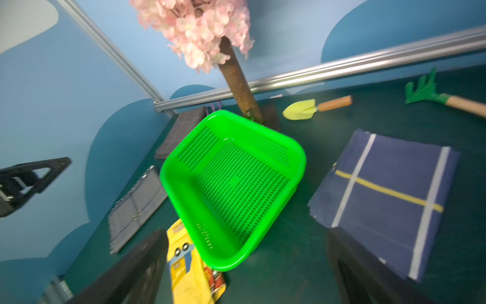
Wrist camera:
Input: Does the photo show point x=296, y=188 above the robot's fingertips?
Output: yes
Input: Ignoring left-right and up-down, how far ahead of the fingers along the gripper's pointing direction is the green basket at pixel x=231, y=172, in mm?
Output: 366
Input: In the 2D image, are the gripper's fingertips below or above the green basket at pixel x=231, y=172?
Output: below
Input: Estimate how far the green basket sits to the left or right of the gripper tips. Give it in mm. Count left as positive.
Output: 33
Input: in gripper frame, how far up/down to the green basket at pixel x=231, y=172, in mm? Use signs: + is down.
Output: 205
